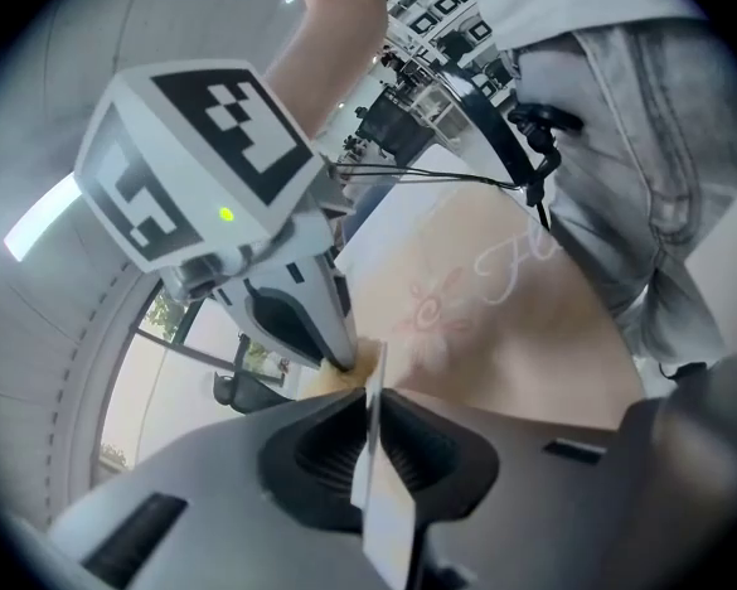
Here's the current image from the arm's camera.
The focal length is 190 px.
1. whats closer to the camera the spot at (447, 313) or the scrubber seen at (347, 377)
the scrubber seen at (347, 377)
2. whats closer to the camera the spot at (469, 209) or the spot at (434, 216)
the spot at (469, 209)
3. whats closer to the camera the spot at (292, 271) or the spot at (379, 254)
the spot at (292, 271)
4. What's the distance to the spot at (311, 231) from the camera position (millimeters)?
98 millimeters
5. What's the camera depth reading for the spot at (305, 275) (millimeters)?
112 millimeters
